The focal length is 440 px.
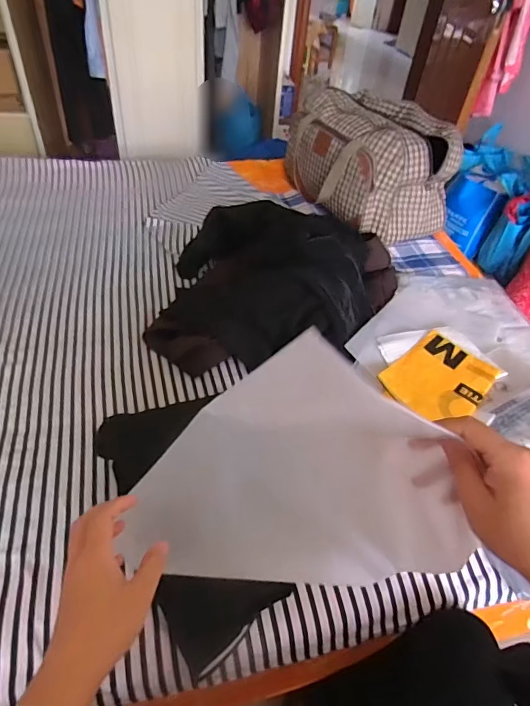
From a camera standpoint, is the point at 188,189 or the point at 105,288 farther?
the point at 188,189

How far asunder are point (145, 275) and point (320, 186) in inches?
22.87

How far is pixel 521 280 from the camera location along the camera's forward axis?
1.775 m

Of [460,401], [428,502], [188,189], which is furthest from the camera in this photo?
[188,189]

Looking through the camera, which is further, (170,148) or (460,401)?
(170,148)

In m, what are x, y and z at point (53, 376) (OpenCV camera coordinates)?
(-0.434, 0.047, 0.900)

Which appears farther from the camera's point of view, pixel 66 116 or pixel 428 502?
pixel 66 116

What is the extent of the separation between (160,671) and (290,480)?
31.7 centimetres

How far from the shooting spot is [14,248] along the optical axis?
1.168 metres

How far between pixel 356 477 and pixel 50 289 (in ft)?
3.008

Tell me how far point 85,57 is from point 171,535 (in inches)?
79.55

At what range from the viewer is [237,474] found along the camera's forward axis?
1.668 feet

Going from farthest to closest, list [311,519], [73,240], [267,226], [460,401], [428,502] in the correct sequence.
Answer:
1. [73,240]
2. [267,226]
3. [460,401]
4. [311,519]
5. [428,502]

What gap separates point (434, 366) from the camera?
2.952ft

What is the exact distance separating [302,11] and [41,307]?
2.034m

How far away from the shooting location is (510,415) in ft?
2.730

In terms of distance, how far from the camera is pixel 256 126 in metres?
2.207

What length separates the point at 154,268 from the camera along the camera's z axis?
1145 millimetres

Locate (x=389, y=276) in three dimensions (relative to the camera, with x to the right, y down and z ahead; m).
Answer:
(0.319, -0.197, 1.123)

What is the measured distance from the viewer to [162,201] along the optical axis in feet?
4.445

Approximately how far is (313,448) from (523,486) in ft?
0.696

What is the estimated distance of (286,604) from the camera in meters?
0.609

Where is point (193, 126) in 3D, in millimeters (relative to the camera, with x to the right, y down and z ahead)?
(-325, -1022, 1985)
